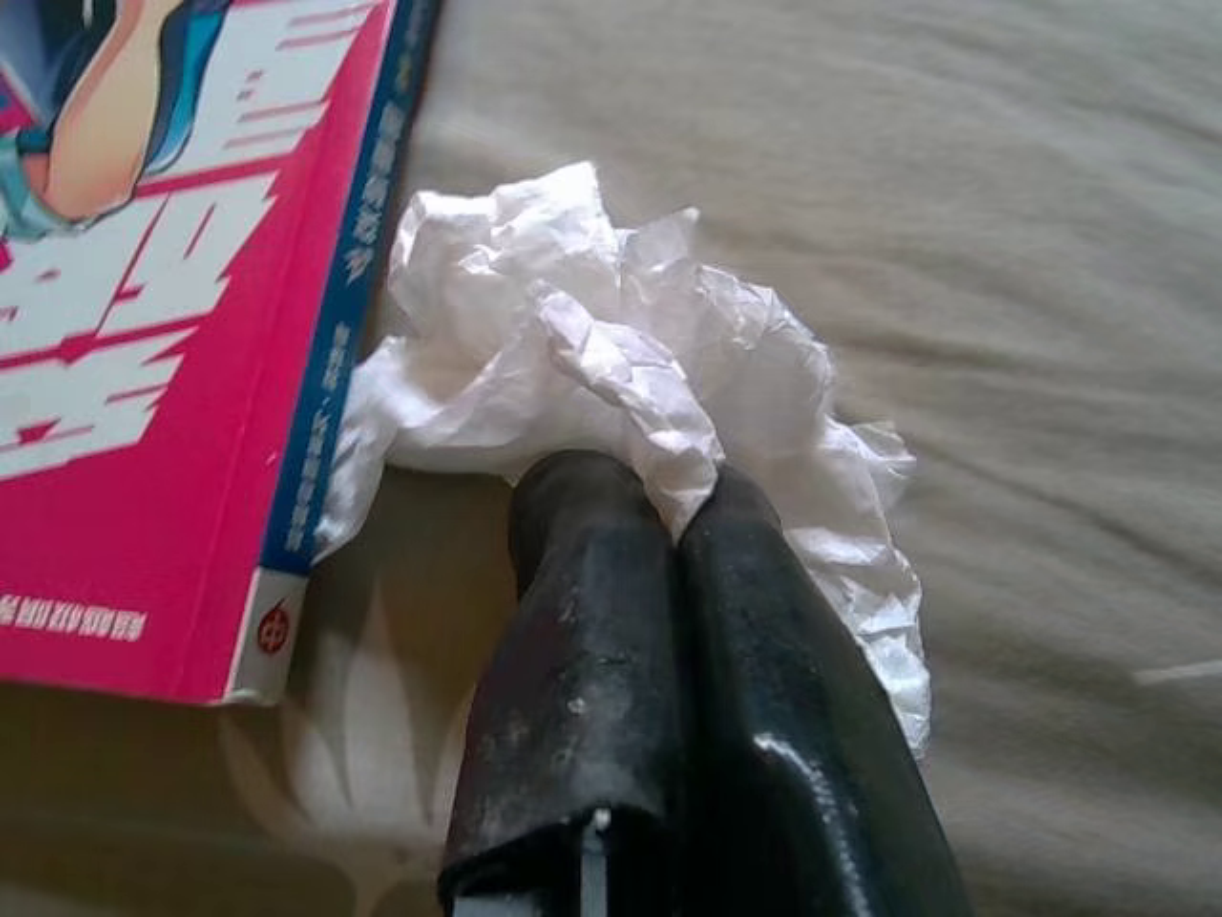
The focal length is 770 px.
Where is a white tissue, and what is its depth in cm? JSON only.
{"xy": [545, 333], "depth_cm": 10.2}
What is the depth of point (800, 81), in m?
0.128
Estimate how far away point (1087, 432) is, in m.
0.120
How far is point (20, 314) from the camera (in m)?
0.098
